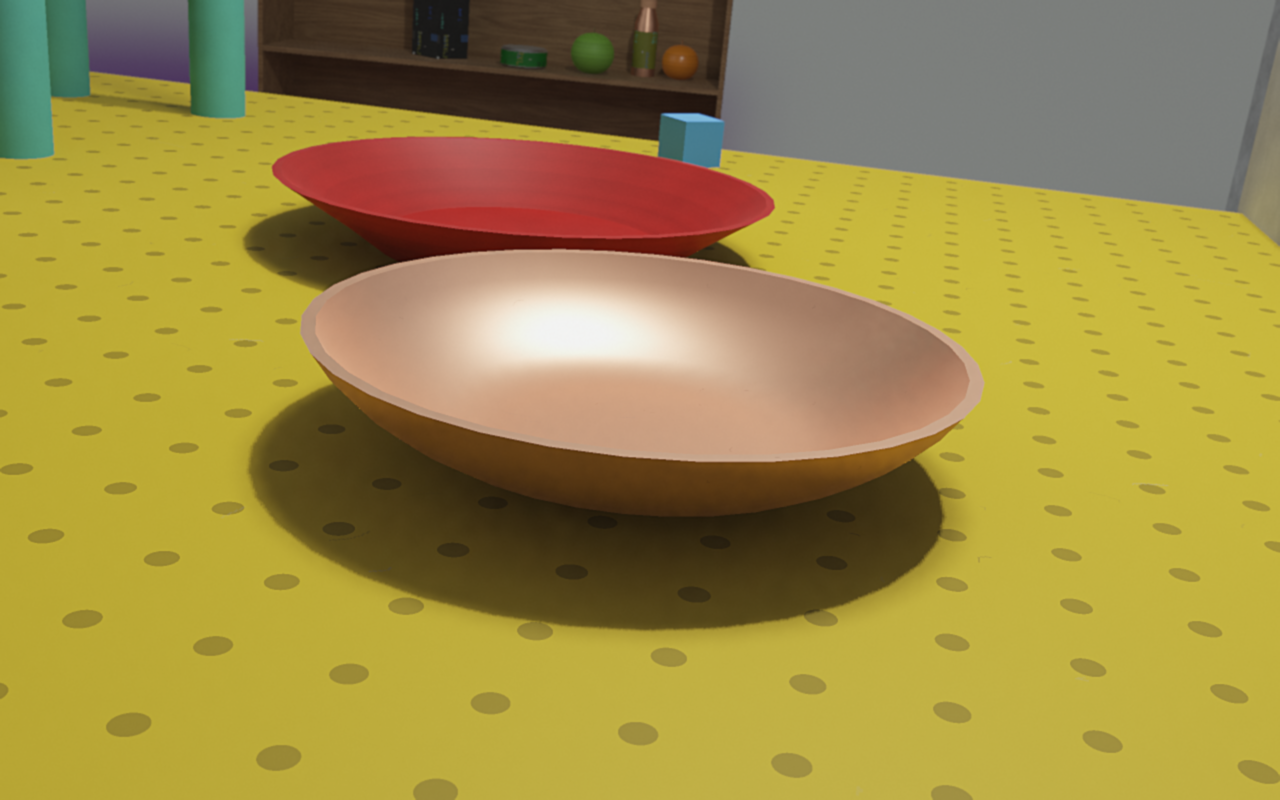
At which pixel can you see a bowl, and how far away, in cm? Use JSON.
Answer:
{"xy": [639, 377], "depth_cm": 33.4}

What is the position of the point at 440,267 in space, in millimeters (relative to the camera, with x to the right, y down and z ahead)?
(-50, -33, 332)

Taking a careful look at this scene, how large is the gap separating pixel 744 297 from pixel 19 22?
0.346 metres

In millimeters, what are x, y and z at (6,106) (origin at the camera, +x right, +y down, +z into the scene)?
(-255, -118, 530)

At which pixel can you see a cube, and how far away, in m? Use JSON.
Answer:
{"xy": [691, 139], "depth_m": 0.656}

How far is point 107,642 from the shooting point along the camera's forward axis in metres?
0.204

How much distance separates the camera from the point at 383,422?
0.808 ft

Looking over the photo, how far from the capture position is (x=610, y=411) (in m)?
0.309

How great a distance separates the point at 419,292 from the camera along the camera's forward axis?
1.065 ft

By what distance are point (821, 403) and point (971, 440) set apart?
40 mm

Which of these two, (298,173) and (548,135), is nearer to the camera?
(298,173)

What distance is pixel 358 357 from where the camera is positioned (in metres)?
0.288

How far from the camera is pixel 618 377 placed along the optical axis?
1.091 feet

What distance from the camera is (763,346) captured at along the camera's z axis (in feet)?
1.113

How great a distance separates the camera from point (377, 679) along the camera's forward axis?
201mm

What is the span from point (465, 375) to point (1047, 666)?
0.154m

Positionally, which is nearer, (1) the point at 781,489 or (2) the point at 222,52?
(1) the point at 781,489

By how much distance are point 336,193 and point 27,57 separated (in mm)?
165

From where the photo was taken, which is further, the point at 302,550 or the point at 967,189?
the point at 967,189
